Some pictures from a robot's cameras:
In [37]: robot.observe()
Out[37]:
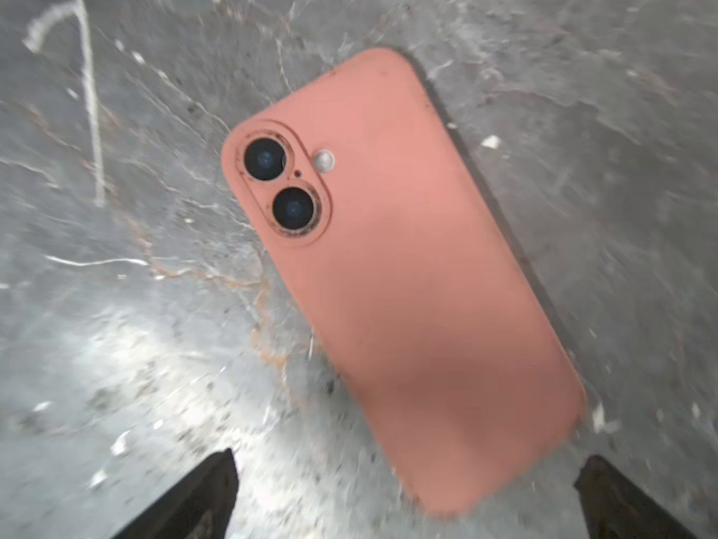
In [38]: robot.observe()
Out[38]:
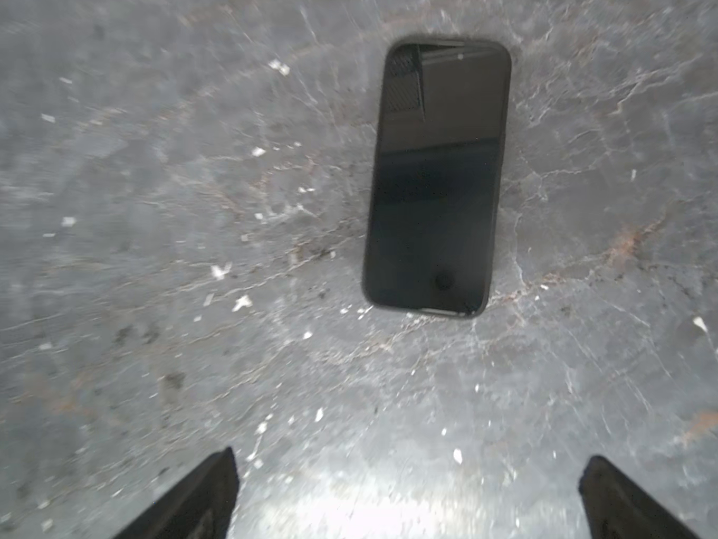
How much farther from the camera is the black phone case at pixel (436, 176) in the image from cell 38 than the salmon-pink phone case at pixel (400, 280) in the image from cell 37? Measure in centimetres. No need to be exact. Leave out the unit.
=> 8
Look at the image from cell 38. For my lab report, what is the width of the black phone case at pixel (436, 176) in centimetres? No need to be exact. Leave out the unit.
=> 8
